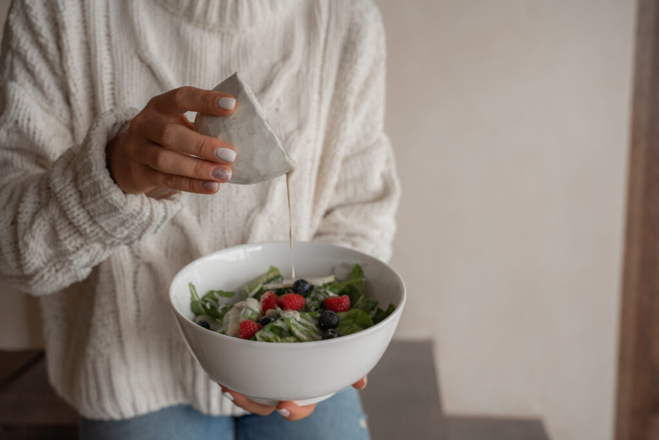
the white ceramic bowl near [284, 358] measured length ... 0.196 m
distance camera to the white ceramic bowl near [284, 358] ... 0.500 m
